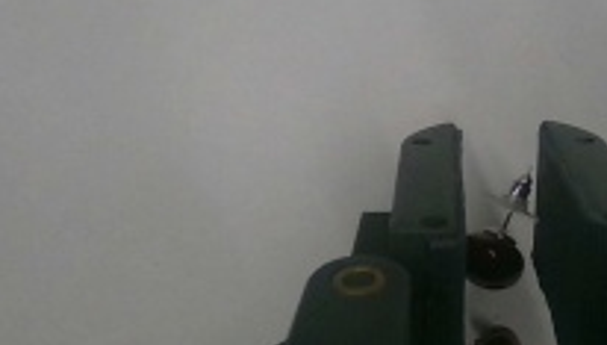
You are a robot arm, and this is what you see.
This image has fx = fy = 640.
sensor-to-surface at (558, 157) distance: 0.084 m
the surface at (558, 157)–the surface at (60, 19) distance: 0.106 m
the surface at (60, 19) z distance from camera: 0.142 m
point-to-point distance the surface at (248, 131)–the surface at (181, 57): 0.021 m
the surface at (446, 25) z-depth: 0.127 m
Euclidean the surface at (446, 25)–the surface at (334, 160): 0.036 m
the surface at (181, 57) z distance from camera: 0.136 m
